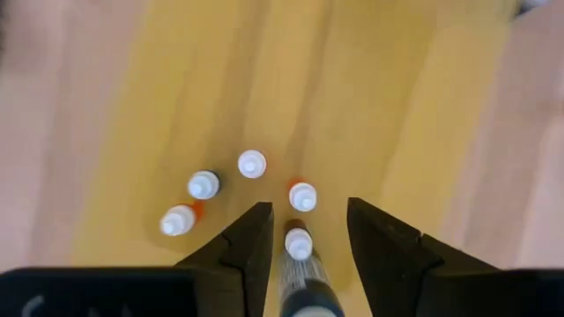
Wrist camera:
Q1. Do we move right or left to line up with the white cap at x=251, y=162?
(A) right
(B) left
A1. B

Q2. Along the approach direction, how far must the gripper still advance to reach the white cap at x=251, y=162?
(A) 89 mm
(B) 60 mm
A2. B

